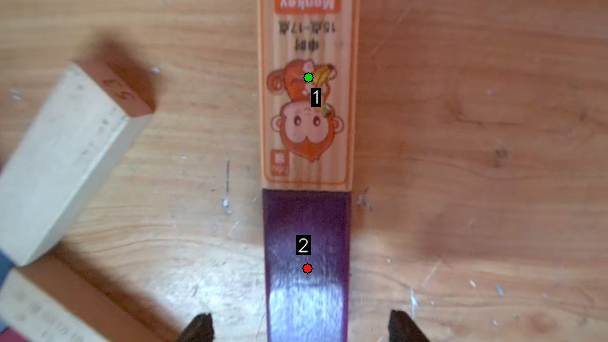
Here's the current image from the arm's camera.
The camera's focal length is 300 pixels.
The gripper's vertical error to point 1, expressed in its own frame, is 6.8 cm up.
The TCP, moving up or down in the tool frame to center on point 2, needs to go 1.4 cm up.
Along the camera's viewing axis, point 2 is 9.8 cm out.
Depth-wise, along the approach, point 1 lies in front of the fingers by 2.5 cm.
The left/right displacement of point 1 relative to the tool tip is 0.1 cm right.
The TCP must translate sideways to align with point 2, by 0.1 cm right.
